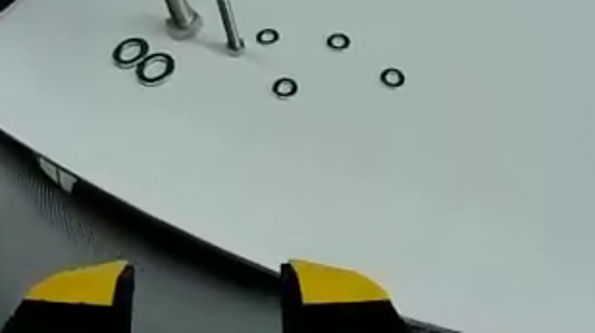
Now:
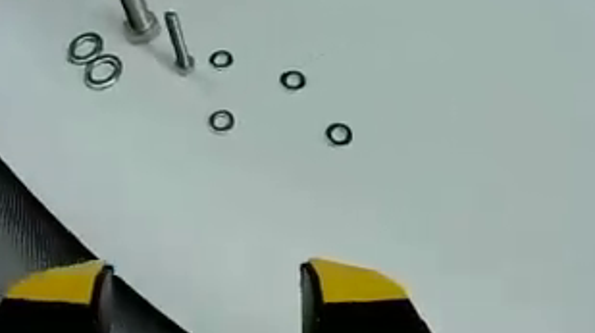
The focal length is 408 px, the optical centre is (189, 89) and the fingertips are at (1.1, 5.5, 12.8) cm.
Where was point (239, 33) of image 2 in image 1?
[278, 12]
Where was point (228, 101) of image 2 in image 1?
[285, 69]
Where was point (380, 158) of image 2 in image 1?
[429, 94]
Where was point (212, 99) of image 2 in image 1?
[270, 70]
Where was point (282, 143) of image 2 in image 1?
[342, 98]
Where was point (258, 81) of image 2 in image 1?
[307, 48]
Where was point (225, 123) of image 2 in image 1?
[288, 89]
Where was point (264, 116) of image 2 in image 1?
[321, 77]
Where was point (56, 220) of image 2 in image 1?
[141, 213]
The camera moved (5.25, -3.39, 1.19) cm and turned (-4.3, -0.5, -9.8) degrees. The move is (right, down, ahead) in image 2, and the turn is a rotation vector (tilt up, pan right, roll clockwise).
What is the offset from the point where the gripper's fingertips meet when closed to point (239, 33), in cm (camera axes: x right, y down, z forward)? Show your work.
Same point in image 1: (278, 12)
Lens distortion: small
With the camera's turn undone = (278, 12) rotated by (4.3, 0.5, 9.8) degrees = (298, -3)
Shift in x = 298 - 239 = 59 px
Pixels from centre = 298 - 189 = 109 px
Depth = (focal length * move right - pixels from centre * move ahead) / shift = (408 * 5.25 - 109 * 1.19) / 59 = (2142 - 129.71) / 59 = 2012.29 / 59 = 34.1 cm
Right of the camera = (x - centre x) * depth / focal length = (239 - 189) * 34.1 / 408 = 4.2 cm
Down from the camera = (y - centre y) * depth / focal length = (33 - 89) * 34.1 / 408 = -4.7 cm
Offset = (right, down, depth) - fingertips = (4.2, -4.7, 34.1) - (1.1, 5.5, 12.8) = (3.1, -10.2, 21.3) cm
Between the fingers? no
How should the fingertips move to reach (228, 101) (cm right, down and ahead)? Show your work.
Same point in image 1: (285, 69)
Lens distortion: small
With the camera's turn undone = (285, 69) rotated by (4.3, 0.5, 9.8) degrees = (294, 55)
Shift in x = 294 - 228 = 66 px
Pixels from centre = 294 - 189 = 105 px
Depth = (focal length * move right - pixels from centre * move ahead) / shift = (408 * 5.25 - 105 * 1.19) / 66 = (2142 - 124.95) / 66 = 2017.05 / 66 = 30.6 cm
Right of the camera = (x - centre x) * depth / focal length = (228 - 189) * 30.6 / 408 = 2.9 cm
Down from the camera = (y - centre y) * depth / focal length = (101 - 89) * 30.6 / 408 = 0.9 cm
Offset = (right, down, depth) - fingertips = (2.9, 0.9, 30.6) - (1.1, 5.5, 12.8) = (1.8, -4.6, 17.8) cm
Between the fingers? no
